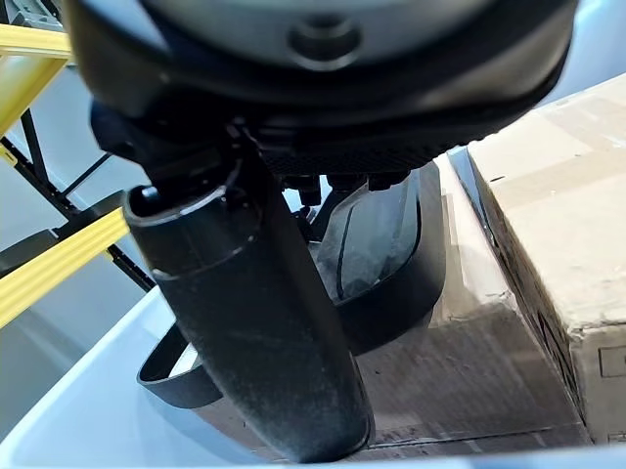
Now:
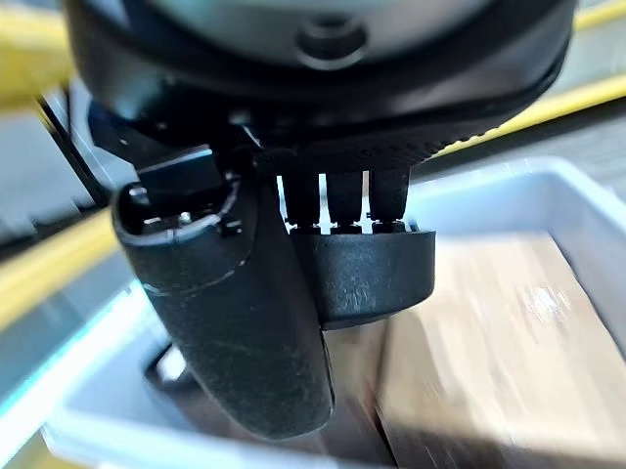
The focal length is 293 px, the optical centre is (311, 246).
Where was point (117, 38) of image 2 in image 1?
on the gripper
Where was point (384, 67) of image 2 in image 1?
on the gripper
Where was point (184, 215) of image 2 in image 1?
moved
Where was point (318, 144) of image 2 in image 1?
on the gripper
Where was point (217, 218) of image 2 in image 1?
moved
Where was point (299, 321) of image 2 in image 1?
on the gripper
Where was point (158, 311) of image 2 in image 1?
on the gripper
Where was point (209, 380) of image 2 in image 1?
on the gripper
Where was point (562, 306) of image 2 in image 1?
out of view
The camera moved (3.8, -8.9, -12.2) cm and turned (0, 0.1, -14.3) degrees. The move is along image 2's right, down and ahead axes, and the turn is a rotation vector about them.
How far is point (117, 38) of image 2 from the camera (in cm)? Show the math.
Same point in image 1: it moves with the camera, so can't triangulate
Estimated depth ≈ 4.5 cm
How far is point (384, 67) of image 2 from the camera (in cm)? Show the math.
Same point in image 1: it moves with the camera, so can't triangulate
Estimated depth ≈ 4.8 cm
